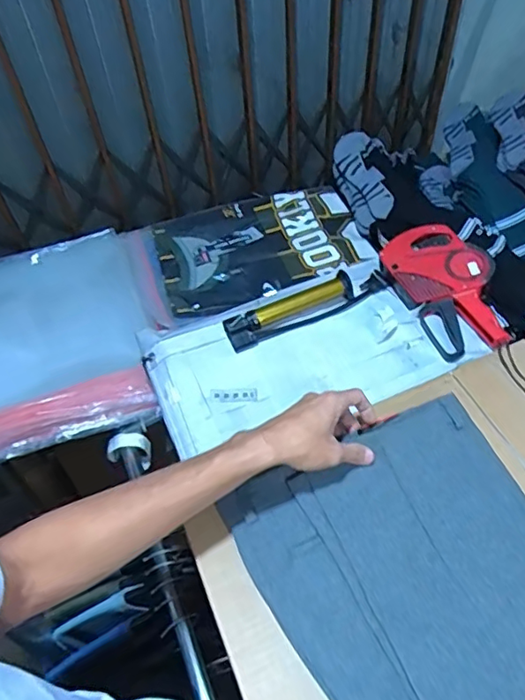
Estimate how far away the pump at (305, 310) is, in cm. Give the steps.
Endpoints: (228, 338), (384, 273)
Real span ≈ 24.6 cm
Apparent span = √((384 - 228)² + (338 - 273)²) = 169 px
Focal length ≈ 560 px
Depth = focal length · real span / apparent span = 560 · 24.6 / 169 = 81.5 cm
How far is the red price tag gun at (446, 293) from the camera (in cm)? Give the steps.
Endpoints: (416, 227), (495, 349)
Real span ≈ 21.3 cm
Apparent span = √((495 - 416)² + (349 - 227)²) = 145 px
Depth = focal length · real span / apparent span = 560 · 21.3 / 145 = 82.3 cm
